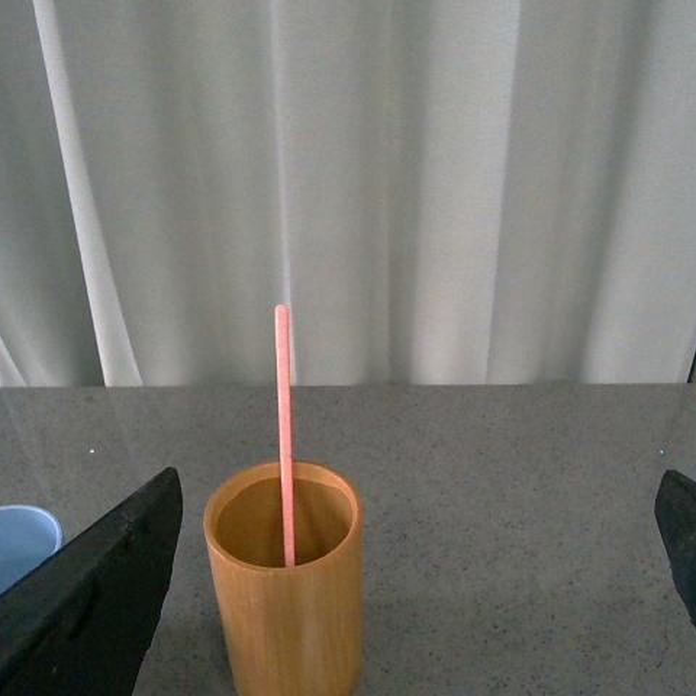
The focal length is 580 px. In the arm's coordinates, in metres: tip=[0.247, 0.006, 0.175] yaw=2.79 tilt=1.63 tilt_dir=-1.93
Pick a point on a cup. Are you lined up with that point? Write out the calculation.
Cup: at (290, 619)
Where the gripper would land if lowered straight down: below the picture
Error right in the picture: about -0.045 m
Error up in the picture: about 0.112 m
Picture right, in the arm's axes = (cos(yaw), sin(yaw)) = (cos(2.79), sin(2.79)) = (-0.939, 0.344)
Picture up, in the arm's axes = (-sin(yaw), cos(yaw)) = (-0.344, -0.939)
Move = error right * picture right + error up * picture up = -0.045 * (-0.939, 0.344) + 0.112 * (-0.344, -0.939) = (0.004, -0.121) m
New position = tip + move = (0.247, 0.006) + (0.004, -0.121) = (0.251, -0.115) m
Distance to move = sqrt(0.004^2 + (-0.121)^2) = 0.121 m
Lined up (within 0.02 m)? 0.121 >= 0.02, so no
